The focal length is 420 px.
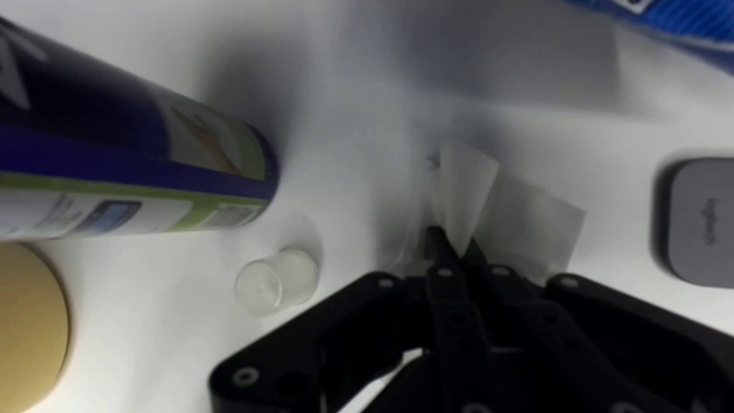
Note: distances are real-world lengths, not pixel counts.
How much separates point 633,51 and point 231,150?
15.8cm

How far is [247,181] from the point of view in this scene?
0.540 feet

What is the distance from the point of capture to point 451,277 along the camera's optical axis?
0.125 meters

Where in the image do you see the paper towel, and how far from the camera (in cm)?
[504, 213], 17.1 cm

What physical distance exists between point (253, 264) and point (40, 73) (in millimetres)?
91

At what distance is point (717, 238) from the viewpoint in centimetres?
15.0

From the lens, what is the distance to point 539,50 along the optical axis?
17.1 centimetres

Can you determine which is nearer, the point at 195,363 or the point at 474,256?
the point at 474,256

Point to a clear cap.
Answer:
(278, 281)

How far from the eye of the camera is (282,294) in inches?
6.22

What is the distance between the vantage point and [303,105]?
0.191m

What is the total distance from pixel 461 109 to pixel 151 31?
156 mm

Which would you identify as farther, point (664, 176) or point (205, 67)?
point (205, 67)

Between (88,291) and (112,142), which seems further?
(88,291)

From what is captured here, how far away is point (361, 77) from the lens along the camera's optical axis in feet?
0.608

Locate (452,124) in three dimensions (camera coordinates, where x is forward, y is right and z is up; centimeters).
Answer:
(17.7, 3.5, 3.5)

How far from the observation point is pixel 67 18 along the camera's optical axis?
0.711ft

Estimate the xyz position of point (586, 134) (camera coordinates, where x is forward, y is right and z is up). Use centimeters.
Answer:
(16.6, 8.6, 2.9)

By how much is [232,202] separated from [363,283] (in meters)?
0.069
